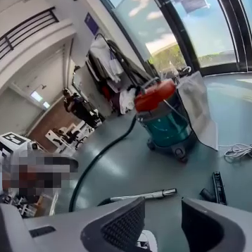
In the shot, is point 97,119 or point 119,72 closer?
point 119,72

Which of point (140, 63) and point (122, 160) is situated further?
point (140, 63)

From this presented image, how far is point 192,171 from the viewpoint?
0.46 metres

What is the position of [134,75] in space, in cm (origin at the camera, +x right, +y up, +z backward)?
(11.1, 83.7, -176.0)

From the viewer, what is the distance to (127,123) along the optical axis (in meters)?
1.65

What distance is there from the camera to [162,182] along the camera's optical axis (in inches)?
21.13

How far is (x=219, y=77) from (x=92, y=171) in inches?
81.91

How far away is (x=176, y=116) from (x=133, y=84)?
1720 millimetres

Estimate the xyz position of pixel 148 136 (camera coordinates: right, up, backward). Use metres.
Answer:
(0.217, -0.096, -1.014)

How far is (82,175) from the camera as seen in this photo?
1285 mm

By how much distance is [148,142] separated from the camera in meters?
0.78

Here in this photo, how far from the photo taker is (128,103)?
205.7cm

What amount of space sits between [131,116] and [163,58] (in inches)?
49.01

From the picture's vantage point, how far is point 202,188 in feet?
1.16

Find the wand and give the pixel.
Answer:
(141, 194)

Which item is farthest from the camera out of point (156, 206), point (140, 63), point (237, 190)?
point (140, 63)

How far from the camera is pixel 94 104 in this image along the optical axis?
338.2 centimetres

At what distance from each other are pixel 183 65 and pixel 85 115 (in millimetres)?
2837
